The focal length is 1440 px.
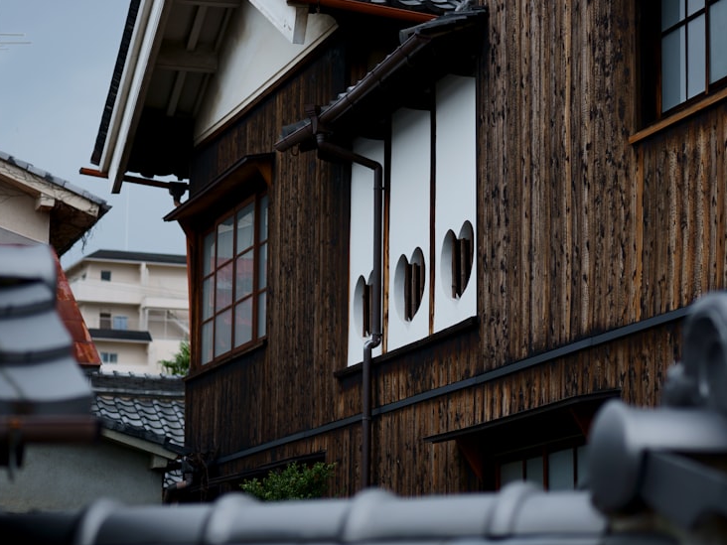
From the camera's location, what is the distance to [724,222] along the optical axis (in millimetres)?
8435

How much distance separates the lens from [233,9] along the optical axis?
1799 cm

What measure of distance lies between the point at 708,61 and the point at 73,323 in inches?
480

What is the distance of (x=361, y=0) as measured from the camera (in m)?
13.3

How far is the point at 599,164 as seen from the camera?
32.4ft

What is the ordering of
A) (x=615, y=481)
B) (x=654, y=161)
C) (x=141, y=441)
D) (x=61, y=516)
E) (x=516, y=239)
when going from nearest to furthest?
(x=615, y=481)
(x=61, y=516)
(x=654, y=161)
(x=516, y=239)
(x=141, y=441)

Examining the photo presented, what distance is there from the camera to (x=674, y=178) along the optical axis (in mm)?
8970

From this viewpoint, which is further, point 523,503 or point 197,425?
point 197,425

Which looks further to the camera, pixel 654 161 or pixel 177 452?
pixel 177 452

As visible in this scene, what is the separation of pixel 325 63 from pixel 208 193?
300 centimetres

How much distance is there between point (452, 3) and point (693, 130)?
5443mm

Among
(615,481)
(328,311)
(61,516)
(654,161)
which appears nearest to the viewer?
(615,481)

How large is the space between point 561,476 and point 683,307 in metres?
2.26

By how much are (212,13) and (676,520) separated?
1561 centimetres

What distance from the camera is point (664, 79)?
9451 mm

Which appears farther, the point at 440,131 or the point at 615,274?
the point at 440,131

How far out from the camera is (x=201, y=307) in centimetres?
1877

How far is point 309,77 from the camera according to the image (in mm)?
15544

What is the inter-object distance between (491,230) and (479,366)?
1078 mm

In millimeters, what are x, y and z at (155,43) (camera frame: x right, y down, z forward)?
(-2489, -2746, 17282)

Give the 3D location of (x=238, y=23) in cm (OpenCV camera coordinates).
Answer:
(-154, -308, 1779)

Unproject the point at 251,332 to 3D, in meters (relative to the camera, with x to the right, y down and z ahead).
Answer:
(-1.31, 0.70, 16.87)

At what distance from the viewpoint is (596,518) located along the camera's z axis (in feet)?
11.6
